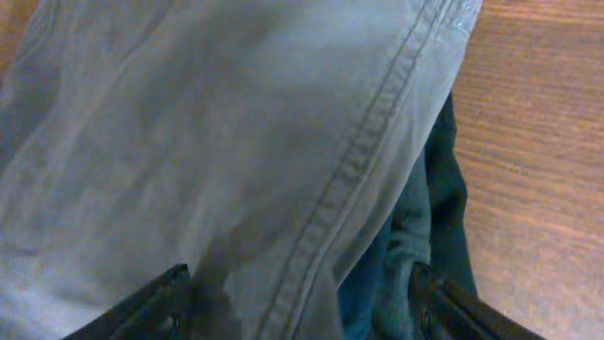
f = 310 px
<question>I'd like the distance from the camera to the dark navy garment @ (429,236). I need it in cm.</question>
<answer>14.6 cm.</answer>
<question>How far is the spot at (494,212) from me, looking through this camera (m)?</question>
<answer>0.151 m.</answer>
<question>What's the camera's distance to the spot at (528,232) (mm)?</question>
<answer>145 mm.</answer>
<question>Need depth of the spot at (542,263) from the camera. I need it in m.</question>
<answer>0.142 m.</answer>
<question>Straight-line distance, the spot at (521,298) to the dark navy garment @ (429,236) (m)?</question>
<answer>0.052 m.</answer>
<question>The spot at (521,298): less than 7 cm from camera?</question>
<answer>No.</answer>
